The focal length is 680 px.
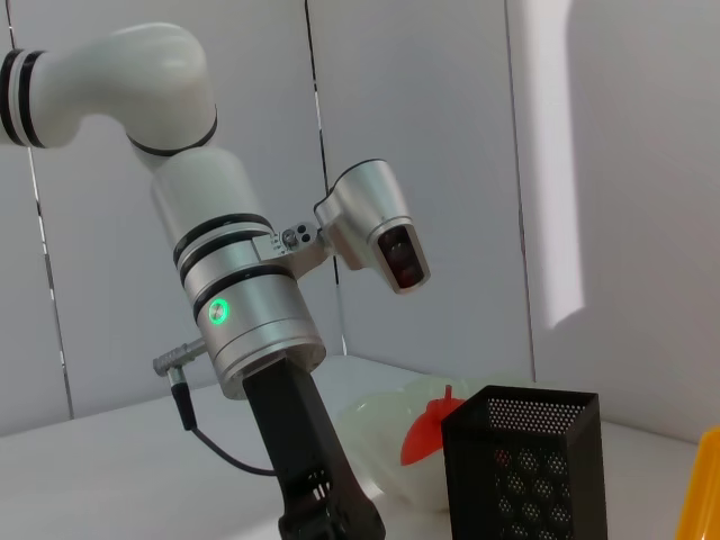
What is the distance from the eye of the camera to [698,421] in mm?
597

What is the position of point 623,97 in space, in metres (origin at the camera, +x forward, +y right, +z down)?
(0.607, 0.226, -0.154)

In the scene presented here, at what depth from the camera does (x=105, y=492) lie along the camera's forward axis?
0.625 m

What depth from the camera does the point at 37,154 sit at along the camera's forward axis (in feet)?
2.828

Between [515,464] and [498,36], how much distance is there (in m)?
0.496

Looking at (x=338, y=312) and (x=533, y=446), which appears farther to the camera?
(x=338, y=312)

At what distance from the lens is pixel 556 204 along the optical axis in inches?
27.12

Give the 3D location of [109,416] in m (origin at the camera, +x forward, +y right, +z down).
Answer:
(0.869, -0.326, 0.184)

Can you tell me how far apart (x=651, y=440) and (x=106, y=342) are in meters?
0.677

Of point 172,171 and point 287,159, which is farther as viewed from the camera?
point 287,159

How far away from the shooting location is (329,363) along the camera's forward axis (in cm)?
103.3

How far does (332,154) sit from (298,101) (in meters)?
0.093

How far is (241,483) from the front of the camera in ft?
2.007

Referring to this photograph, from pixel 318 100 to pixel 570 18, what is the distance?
1.571 ft

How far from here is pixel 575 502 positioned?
0.360 m

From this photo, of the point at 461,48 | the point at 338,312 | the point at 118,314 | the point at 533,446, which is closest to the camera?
the point at 533,446

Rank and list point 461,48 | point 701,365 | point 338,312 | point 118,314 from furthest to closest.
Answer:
point 338,312
point 118,314
point 461,48
point 701,365

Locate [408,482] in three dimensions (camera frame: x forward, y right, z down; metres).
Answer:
(0.500, 0.030, 0.154)

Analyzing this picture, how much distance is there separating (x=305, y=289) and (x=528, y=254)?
0.419m

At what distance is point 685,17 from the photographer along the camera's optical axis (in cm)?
54.9

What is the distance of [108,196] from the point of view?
0.906 metres

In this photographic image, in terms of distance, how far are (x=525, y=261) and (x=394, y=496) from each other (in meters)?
0.310
